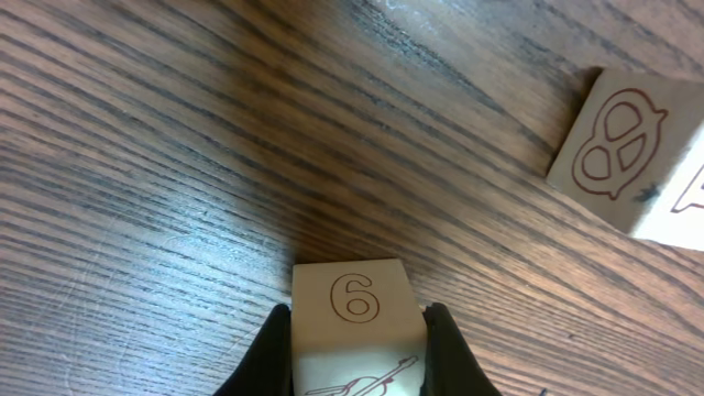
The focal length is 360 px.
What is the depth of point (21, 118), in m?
0.07
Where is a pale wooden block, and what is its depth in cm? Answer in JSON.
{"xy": [358, 323], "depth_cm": 7.8}
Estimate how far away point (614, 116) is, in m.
0.08
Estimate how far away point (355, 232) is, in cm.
9.8
